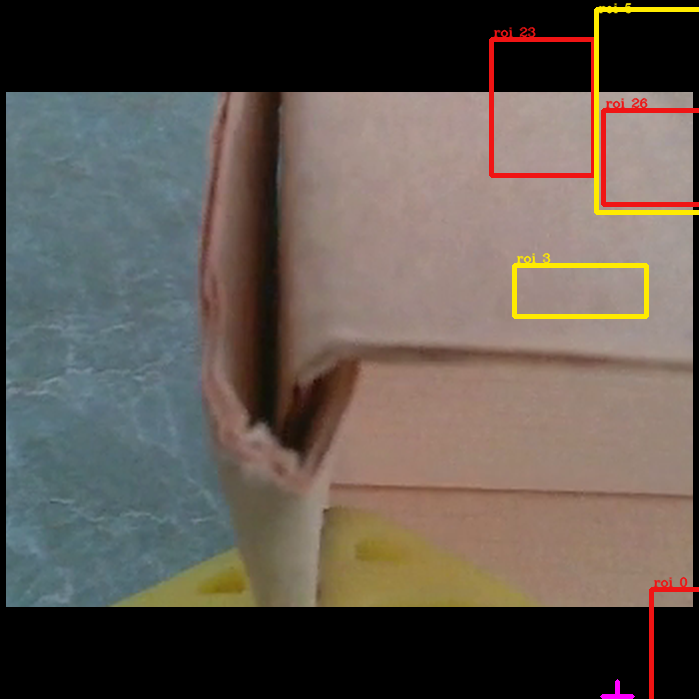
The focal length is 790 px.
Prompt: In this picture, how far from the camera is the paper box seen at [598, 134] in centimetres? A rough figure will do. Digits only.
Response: 5

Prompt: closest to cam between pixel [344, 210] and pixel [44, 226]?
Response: pixel [344, 210]

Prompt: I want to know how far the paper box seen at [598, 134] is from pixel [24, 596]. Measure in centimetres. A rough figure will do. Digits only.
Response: 21

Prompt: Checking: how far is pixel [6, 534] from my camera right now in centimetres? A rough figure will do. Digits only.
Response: 22

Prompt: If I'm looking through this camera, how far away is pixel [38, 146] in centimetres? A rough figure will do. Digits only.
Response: 28

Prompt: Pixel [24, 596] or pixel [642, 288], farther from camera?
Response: pixel [24, 596]

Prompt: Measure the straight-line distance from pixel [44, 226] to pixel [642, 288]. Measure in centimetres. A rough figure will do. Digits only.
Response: 25

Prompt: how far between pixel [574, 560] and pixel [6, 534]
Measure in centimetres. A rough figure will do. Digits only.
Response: 16

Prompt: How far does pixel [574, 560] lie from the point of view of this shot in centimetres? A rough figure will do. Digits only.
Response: 13

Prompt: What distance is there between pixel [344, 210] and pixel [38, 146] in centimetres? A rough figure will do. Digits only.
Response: 27

